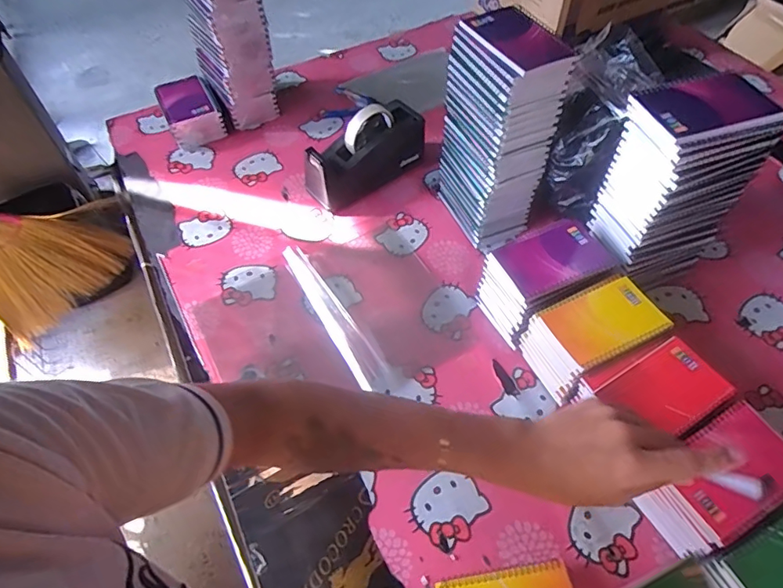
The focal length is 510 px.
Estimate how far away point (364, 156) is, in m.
0.779
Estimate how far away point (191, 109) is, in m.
0.915
